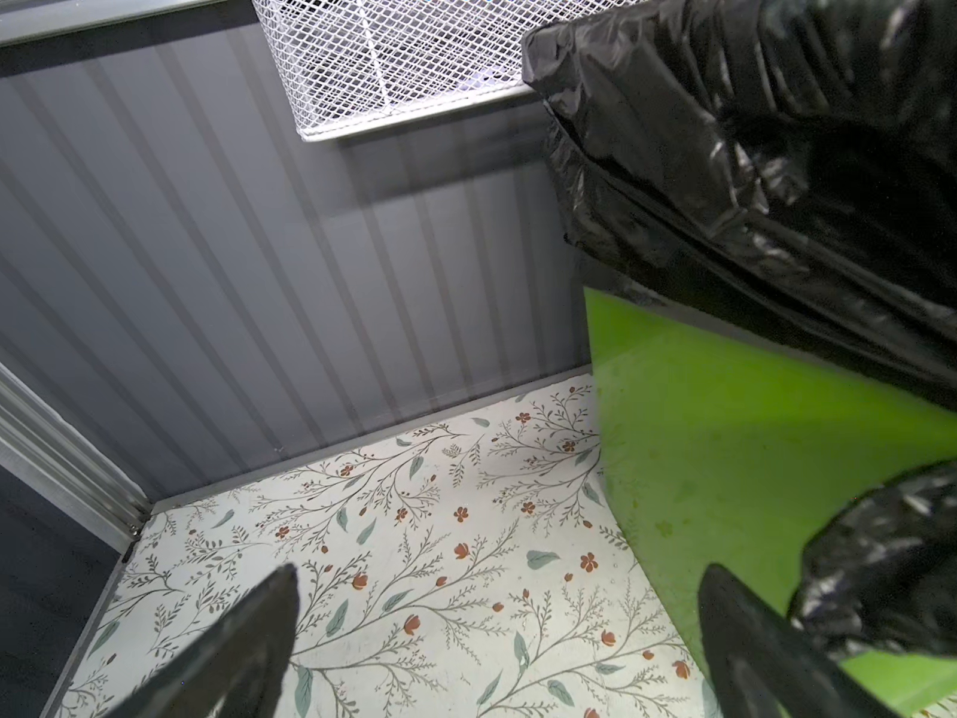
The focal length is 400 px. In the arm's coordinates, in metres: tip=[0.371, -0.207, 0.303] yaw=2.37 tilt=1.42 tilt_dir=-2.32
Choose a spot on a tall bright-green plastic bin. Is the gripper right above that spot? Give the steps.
Tall bright-green plastic bin: pixel (749, 437)
Spot straight below the gripper: below the image
Offset right in the image ~ 0.096 m
Offset up in the image ~ 0.064 m
Image right, in the arm's axes = (cos(yaw), sin(yaw)) = (cos(2.37), sin(2.37)) = (-0.717, 0.697)
Image up, in the arm's axes = (-sin(yaw), cos(yaw)) = (-0.697, -0.717)
Move = offset right * image right + offset up * image up = 0.096 * (-0.717, 0.697) + 0.064 * (-0.697, -0.717) = (-0.113, 0.021) m
Target = tip + move = (0.371, -0.207) + (-0.113, 0.021) = (0.258, -0.186) m
Distance to move = sqrt((-0.113)**2 + 0.021**2) = 0.115 m
Lined up (within 0.02 m)? 0.115 >= 0.02, so no
